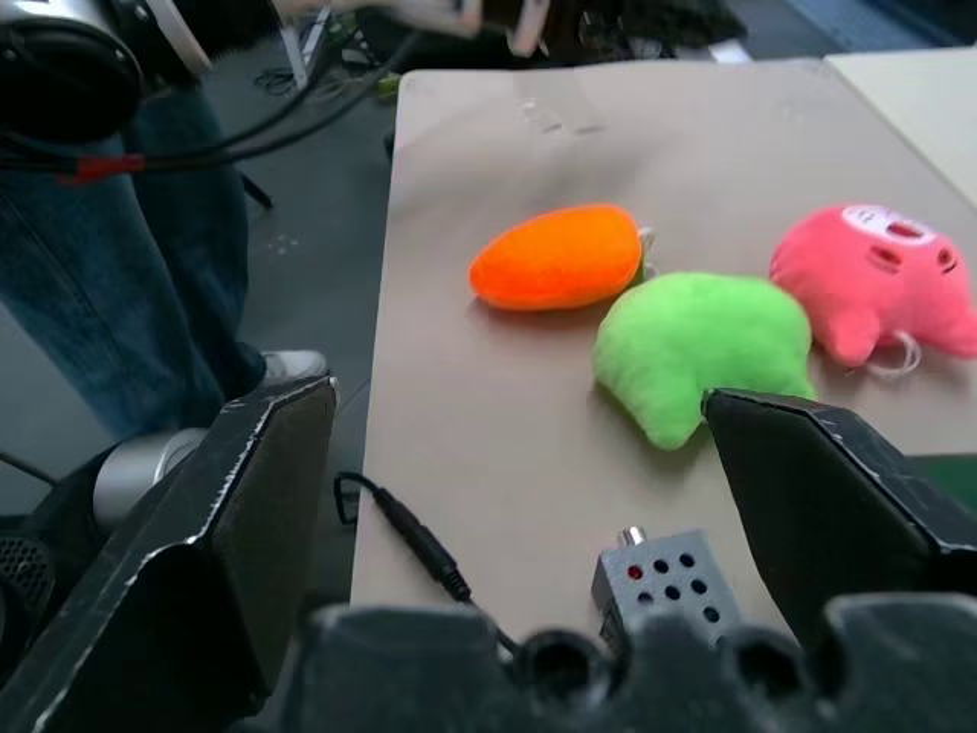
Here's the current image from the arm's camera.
Q1. Work out how long the toy @ (x=556, y=257) is. Report lengths in metres. Digits only.
A1. 0.094

